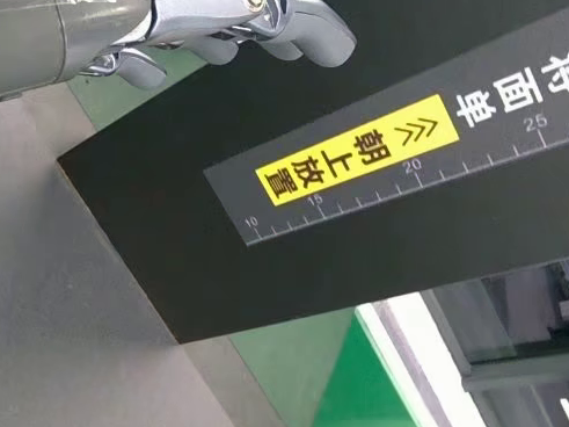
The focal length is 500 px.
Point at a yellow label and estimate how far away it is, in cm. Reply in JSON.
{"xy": [411, 131], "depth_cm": 18.8}
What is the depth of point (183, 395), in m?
0.285
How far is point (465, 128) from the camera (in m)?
0.180
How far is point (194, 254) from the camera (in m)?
0.260
